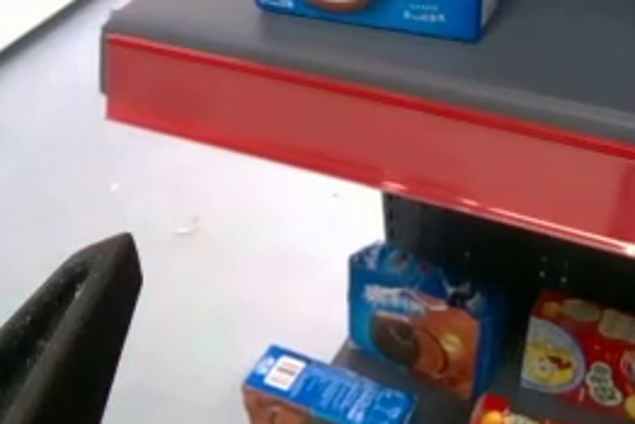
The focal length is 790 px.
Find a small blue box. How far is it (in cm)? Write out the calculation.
Location: (425, 321)
Opposite edges: (349, 286), (498, 355)
Apparent span = sqrt((498 - 349)^2 + (355 - 286)^2) = 164 px
Real span: about 14.1 cm
Depth = focal length * real span / apparent span = 790 * 14.1 / 164 = 67.9 cm
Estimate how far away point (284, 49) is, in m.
0.337
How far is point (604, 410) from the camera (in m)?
0.669
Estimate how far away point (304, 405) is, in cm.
58.9
